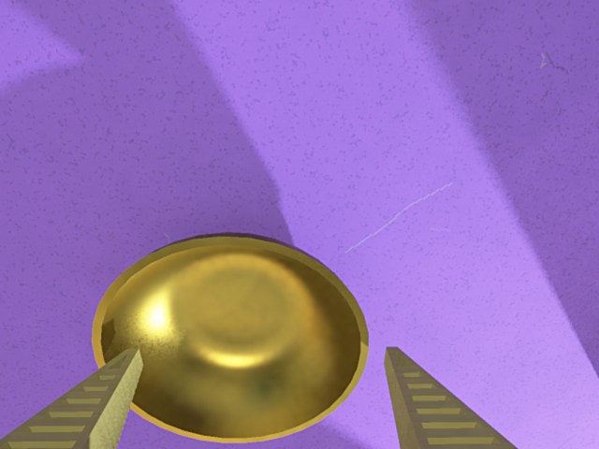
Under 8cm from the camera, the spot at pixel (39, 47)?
no
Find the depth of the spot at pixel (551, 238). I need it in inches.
6.6
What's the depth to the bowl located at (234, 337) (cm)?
18.0
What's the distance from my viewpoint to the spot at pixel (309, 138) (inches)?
5.7
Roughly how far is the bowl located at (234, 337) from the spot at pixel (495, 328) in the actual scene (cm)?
11.9
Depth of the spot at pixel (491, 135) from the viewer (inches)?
5.8
